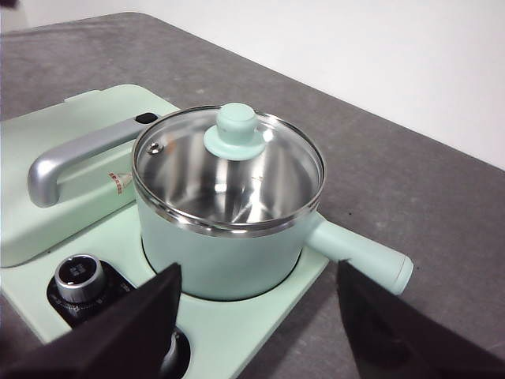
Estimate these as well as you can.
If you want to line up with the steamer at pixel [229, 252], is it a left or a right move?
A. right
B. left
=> B.
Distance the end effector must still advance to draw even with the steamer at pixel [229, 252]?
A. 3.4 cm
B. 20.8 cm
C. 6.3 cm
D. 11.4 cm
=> D.
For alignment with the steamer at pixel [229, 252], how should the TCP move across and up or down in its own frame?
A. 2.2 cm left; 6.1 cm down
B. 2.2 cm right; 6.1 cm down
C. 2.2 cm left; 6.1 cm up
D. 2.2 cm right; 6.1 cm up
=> A.
